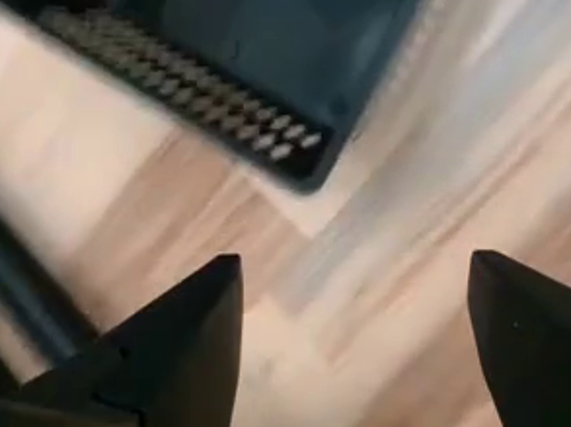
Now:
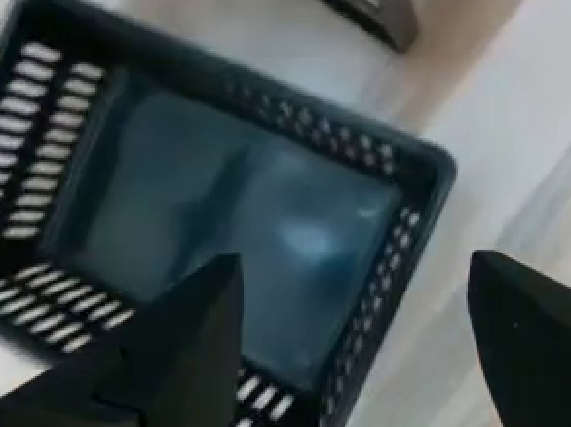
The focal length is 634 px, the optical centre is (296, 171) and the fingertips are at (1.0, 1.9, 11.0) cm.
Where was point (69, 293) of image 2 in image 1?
[130, 40]
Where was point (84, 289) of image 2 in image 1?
[145, 40]
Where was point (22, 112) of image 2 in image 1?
out of view
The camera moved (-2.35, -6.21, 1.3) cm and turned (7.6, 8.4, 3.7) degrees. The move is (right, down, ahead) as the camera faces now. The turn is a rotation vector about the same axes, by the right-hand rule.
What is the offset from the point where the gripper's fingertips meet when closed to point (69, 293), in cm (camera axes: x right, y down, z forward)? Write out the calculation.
Match in image 1: (130, 40)
Lens distortion: small
Without the rotation = (130, 40) rotated by (-7.6, -8.4, -3.7) degrees = (24, 136)
Shift in y = 136 - 293 = -157 px
Pixels from centre = 136 - 171 = -35 px
Depth = (focal length * move down - pixels from centre * move ahead) / shift = (634 * (-6.21) - (-35) * 1.3) / (-157) = (-3937.14 - (-45.5)) / (-157) = -3891.64 / (-157) = 24.8 cm
Right of the camera = (x - centre x) * depth / focal length = (69 - 296) * 24.8 / 634 = -8.9 cm
Down from the camera = (y - centre y) * depth / focal length = (293 - 171) * 24.8 / 634 = 4.8 cm
From the fingertips = (right, down, depth) - fingertips = (-8.9, 4.8, 24.8) - (1.0, 1.9, 11.0) = (-9.9, 2.9, 13.8) cm
Between the fingers? no
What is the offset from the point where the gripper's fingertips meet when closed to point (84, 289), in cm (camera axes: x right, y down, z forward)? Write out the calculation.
Match in image 1: (145, 40)
Lens distortion: small
Without the rotation = (145, 40) rotated by (-7.6, -8.4, -3.7) degrees = (40, 135)
Shift in y = 135 - 289 = -154 px
Pixels from centre = 135 - 171 = -36 px
Depth = (focal length * move down - pixels from centre * move ahead) / shift = (634 * (-6.21) - (-36) * 1.3) / (-154) = (-3937.14 - (-46.8)) / (-154) = -3890.34 / (-154) = 25.3 cm
Right of the camera = (x - centre x) * depth / focal length = (84 - 296) * 25.3 / 634 = -8.5 cm
Down from the camera = (y - centre y) * depth / focal length = (289 - 171) * 25.3 / 634 = 4.7 cm
From the fingertips = (right, down, depth) - fingertips = (-8.5, 4.7, 25.3) - (1.0, 1.9, 11.0) = (-9.5, 2.8, 14.3) cm
Between the fingers? no
